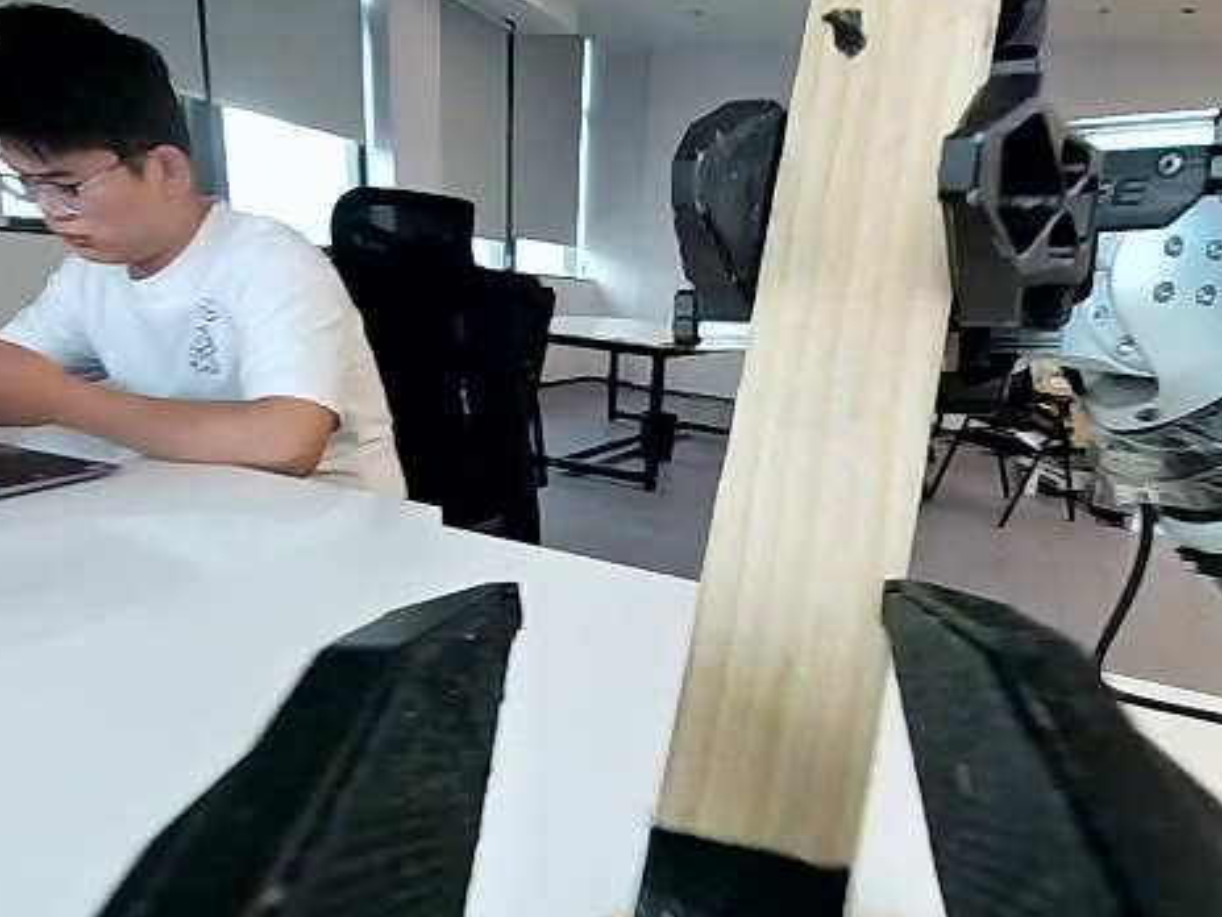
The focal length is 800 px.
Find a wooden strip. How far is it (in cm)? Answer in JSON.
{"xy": [815, 523], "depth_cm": 12.4}
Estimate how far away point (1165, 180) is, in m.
0.225
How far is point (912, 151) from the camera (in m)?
0.135
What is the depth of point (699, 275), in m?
0.152
